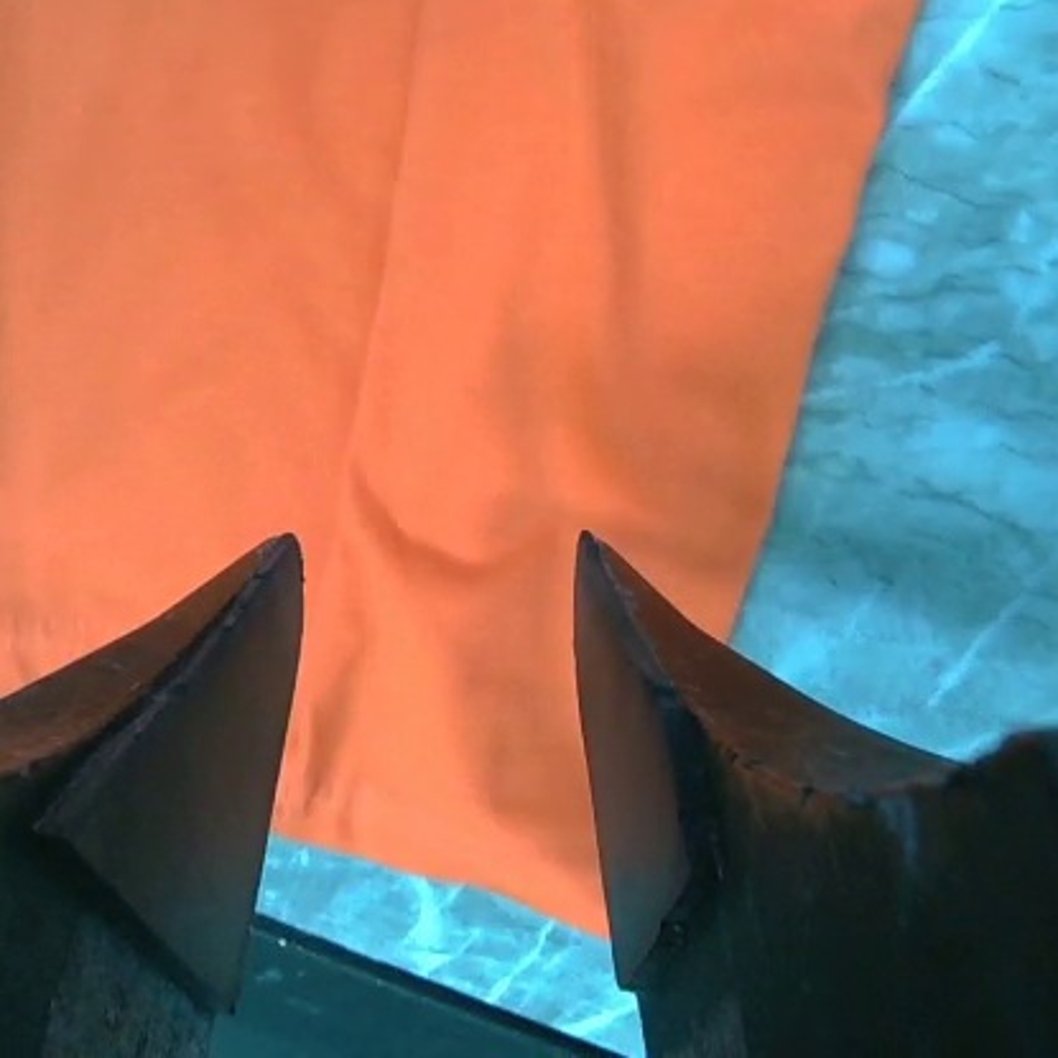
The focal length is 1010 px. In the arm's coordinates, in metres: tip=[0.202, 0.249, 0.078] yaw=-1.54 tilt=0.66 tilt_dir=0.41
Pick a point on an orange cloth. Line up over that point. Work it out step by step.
Orange cloth: at (388, 184)
Going straight down, the gripper lands at: (532, 451)
Offset right in the image ≈ -0.030 m
Offset up in the image ≈ 0.053 m
Image right, in the arm's axes = (cos(yaw), sin(yaw)) = (cos(-1.54), sin(-1.54)) = (0.031, -1.000)
Image up, in the arm's axes = (-sin(yaw), cos(yaw)) = (1.000, 0.031)
Move = offset right × image right + offset up × image up = -0.030 × (0.031, -1.000) + 0.053 × (1.000, 0.031) = (0.052, 0.032) m
Goal = tip + move = (0.202, 0.249) + (0.052, 0.032) = (0.254, 0.281) m
Distance to move = √(0.052² + 0.032²) = 0.061 m
Lined up to begin with (within 0.02 m)? 0.061 ≥ 0.02, so no
